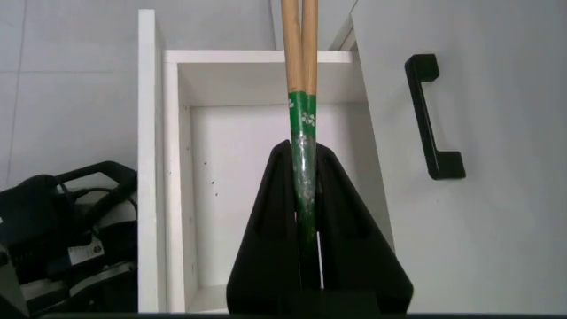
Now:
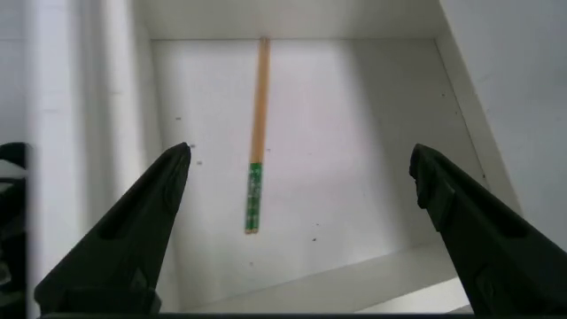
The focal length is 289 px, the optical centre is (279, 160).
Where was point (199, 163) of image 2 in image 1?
[216, 194]
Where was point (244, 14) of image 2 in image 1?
[252, 94]
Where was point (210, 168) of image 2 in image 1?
[224, 197]
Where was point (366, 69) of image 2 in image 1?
[340, 127]
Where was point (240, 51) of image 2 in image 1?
[249, 114]
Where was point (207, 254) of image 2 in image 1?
[219, 253]
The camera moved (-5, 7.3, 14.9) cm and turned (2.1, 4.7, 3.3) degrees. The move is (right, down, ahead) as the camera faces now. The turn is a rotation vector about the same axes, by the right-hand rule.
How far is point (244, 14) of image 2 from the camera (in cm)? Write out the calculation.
Same point in image 1: (252, 94)
Lens distortion: small
With the camera's turn undone = (252, 94) rotated by (-2.1, -4.7, -3.3) degrees = (225, 107)
Shift in y = 107 - 14 = 93 px
Pixels from centre = 107 - 160 = -53 px
Depth = (focal length * move down - pixels from centre * move ahead) / shift = (289 * 7.3 - (-53) * 14.9) / 93 = (2109.7 - (-789.7)) / 93 = 2899.4 / 93 = 31.2 cm
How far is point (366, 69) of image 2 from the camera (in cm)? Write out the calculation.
Same point in image 1: (340, 127)
Lens distortion: small
With the camera's turn undone = (340, 127) rotated by (-2.1, -4.7, -3.3) degrees = (314, 135)
Shift in y = 135 - 69 = 66 px
Pixels from centre = 135 - 160 = -25 px
Depth = (focal length * move down - pixels from centre * move ahead) / shift = (289 * 7.3 - (-25) * 14.9) / 66 = (2109.7 - (-372.5)) / 66 = 2482.2 / 66 = 37.6 cm
